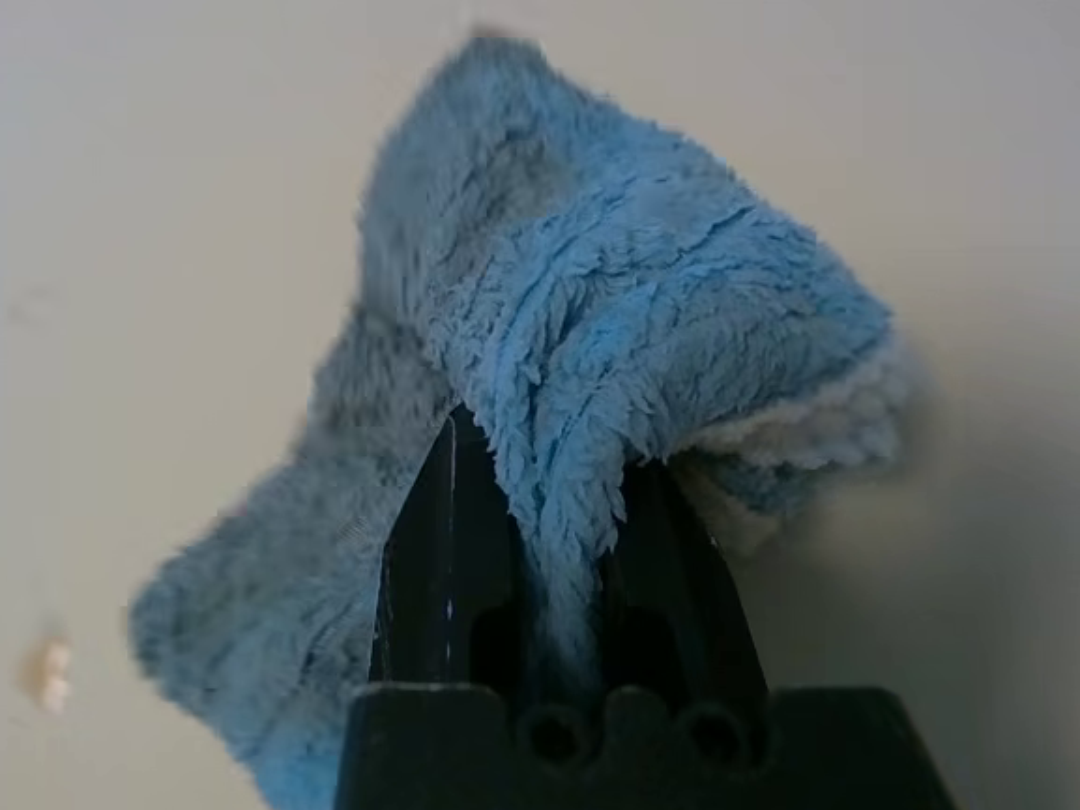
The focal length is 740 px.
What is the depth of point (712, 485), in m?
0.117
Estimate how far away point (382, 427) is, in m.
0.128
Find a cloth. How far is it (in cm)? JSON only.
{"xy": [575, 277], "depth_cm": 10.0}
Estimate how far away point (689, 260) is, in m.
0.098
